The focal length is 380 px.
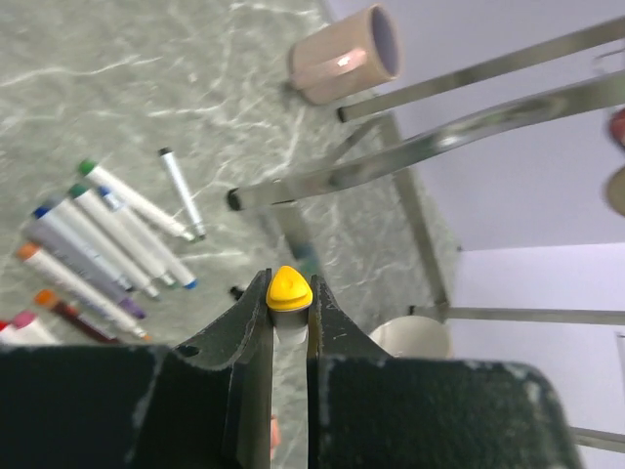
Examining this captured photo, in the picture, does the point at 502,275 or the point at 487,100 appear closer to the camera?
the point at 487,100

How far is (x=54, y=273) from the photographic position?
25.1cm

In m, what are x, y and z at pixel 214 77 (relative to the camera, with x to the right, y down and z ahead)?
(-0.099, -0.162, 0.387)

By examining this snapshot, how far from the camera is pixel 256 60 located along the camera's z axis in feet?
1.439

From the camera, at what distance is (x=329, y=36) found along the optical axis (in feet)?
1.467

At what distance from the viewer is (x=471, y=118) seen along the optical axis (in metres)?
0.285

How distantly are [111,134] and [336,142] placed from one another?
13.09 inches

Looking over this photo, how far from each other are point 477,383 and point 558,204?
2.985 feet

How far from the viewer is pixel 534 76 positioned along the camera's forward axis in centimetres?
58.9

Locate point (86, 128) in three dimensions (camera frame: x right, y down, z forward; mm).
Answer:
(-168, -81, 284)

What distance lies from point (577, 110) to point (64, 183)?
0.359 metres

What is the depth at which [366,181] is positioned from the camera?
31.1 centimetres

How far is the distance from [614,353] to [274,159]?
2.493ft

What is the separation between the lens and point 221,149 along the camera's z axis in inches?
15.22

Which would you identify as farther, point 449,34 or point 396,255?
point 396,255

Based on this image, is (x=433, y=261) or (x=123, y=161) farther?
(x=433, y=261)

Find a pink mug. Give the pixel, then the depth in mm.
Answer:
[344,54], 428 mm

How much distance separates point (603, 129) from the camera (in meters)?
0.618
